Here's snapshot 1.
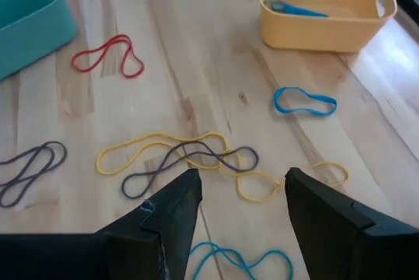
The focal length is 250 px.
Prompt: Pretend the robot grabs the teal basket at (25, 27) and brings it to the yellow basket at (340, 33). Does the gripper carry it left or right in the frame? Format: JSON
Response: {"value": "right"}

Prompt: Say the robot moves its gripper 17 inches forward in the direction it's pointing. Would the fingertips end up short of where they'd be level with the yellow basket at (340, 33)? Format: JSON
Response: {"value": false}

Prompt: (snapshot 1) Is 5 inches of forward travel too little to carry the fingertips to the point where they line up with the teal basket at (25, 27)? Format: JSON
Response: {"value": true}

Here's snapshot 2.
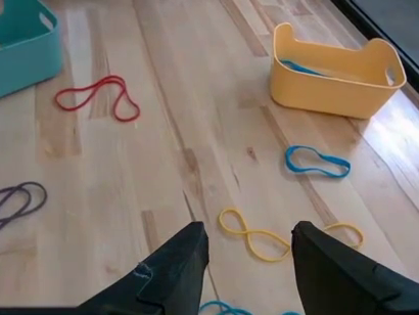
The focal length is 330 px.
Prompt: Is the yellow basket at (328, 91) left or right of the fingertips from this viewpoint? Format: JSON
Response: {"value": "right"}

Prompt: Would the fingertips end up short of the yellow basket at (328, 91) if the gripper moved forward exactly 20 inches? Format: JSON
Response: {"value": false}

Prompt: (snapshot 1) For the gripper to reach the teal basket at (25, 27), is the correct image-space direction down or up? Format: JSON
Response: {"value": "up"}

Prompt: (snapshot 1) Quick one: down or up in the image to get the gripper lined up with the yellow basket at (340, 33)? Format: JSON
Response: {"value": "up"}

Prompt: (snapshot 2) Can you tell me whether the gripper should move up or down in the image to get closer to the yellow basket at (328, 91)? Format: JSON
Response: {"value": "up"}

